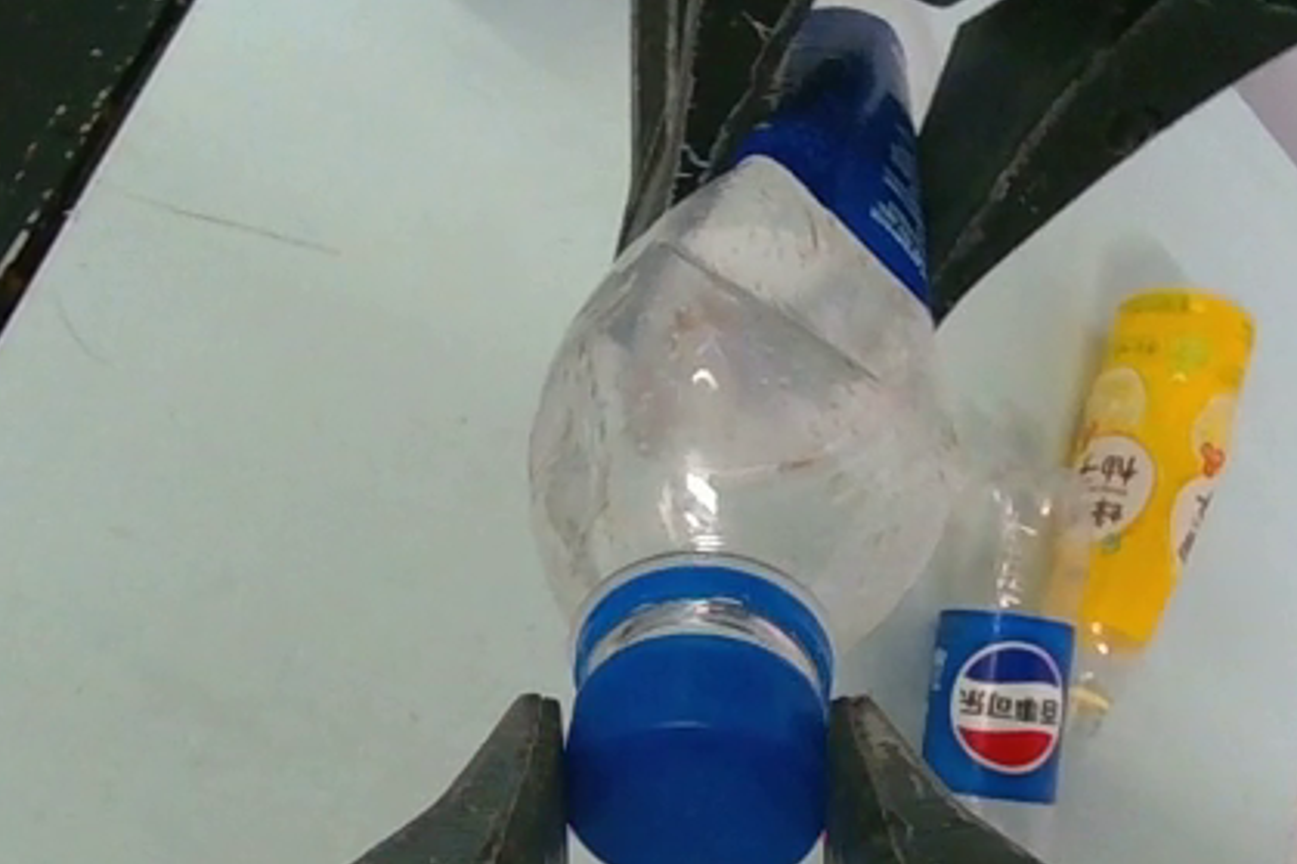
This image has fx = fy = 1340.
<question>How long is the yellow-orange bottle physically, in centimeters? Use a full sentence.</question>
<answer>Judging from the image, the yellow-orange bottle is about 20 cm long.</answer>
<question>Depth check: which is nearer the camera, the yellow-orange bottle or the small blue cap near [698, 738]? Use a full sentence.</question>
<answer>Checking the yellow-orange bottle against the small blue cap near [698, 738], the one with less depth is the small blue cap.</answer>
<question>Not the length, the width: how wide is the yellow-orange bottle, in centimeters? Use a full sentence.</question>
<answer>In reality, the yellow-orange bottle is 6 cm wide.</answer>
